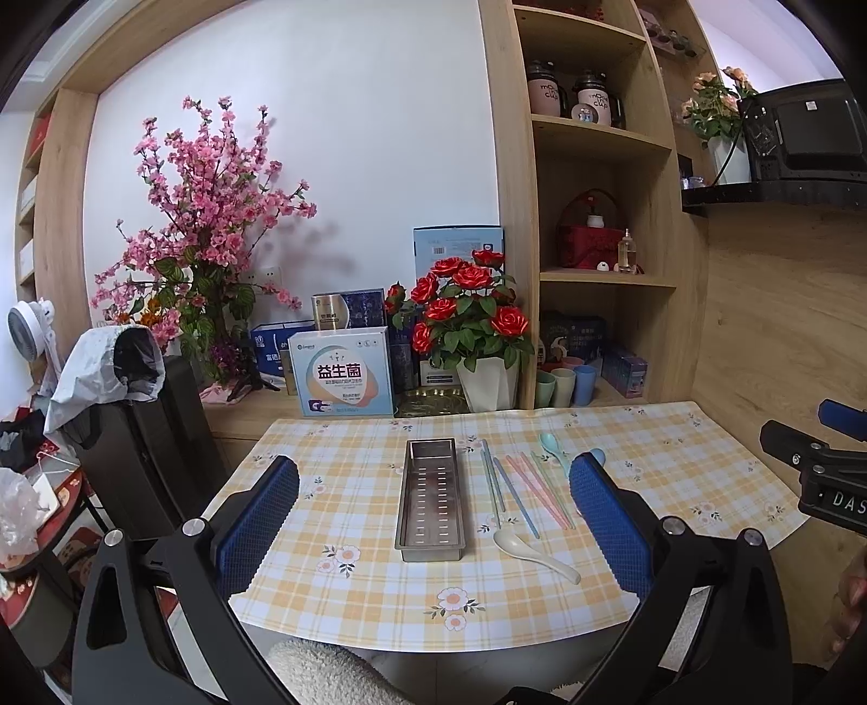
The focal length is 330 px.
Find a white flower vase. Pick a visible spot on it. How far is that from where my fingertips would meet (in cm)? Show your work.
Where the fingertips would meet: at (430, 447), depth ~ 13.1 cm
White flower vase: at (489, 388), depth ~ 80.7 cm
Forward = object depth - fingertip depth = 80.7 - 13.1 = 67.6 cm
Right of the fingertips ~ 14.1 cm
Down from the fingertips ~ 3.2 cm
Straight-line distance = sqrt(forward**2 + right**2 + down**2) = sqrt(67.6**2 + 14.1**2 + 3.2**2) = 69.1 cm
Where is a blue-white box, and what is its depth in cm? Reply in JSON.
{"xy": [341, 368], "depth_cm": 87.9}
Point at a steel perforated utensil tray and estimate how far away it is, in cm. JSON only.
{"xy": [432, 502], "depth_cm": 54.5}
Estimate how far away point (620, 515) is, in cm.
7.6
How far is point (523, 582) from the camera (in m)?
0.369
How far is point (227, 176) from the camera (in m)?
0.868
